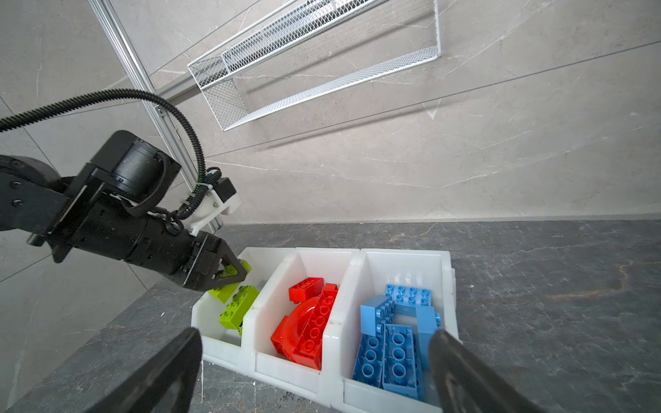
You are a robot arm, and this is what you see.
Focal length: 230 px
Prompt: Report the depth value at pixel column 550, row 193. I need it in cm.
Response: 40.8 cm

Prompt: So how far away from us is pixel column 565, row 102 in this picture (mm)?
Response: 351 mm

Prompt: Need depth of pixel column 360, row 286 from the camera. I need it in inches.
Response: 12.2 in

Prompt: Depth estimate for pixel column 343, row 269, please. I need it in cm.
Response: 37.9 cm

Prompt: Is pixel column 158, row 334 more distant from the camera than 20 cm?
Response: yes

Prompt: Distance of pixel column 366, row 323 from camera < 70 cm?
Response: yes

